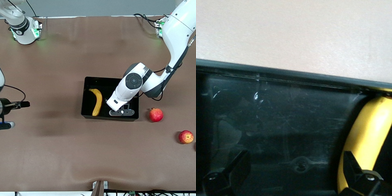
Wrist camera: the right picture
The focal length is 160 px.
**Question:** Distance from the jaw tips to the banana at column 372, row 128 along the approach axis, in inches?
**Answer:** 1.0 in

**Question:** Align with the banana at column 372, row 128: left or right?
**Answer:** right

